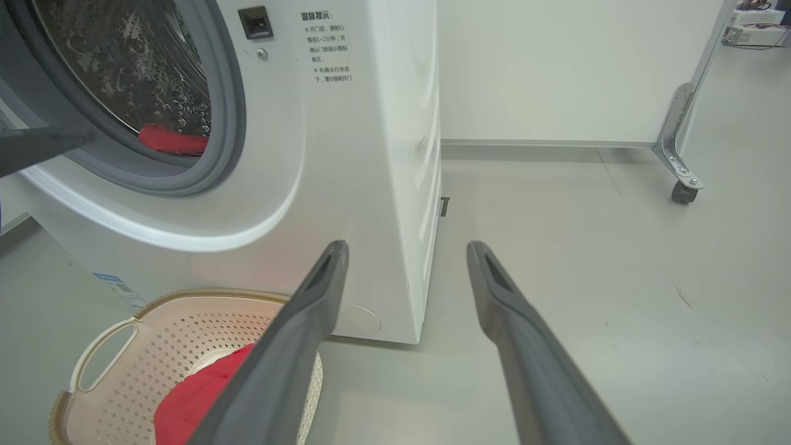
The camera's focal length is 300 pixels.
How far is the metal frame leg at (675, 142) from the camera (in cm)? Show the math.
Real span ≈ 23.0 cm
Edge pixels: (672, 100), (680, 201)
Span in the image = √((680 - 672)² + (201 - 100)²) = 101 px
Distance = focal length × real span / span in the image = 300 × 23.0 / 101 = 68.3 cm
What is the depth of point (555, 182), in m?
0.762
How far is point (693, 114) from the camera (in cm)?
67.5
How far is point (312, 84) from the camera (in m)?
0.214
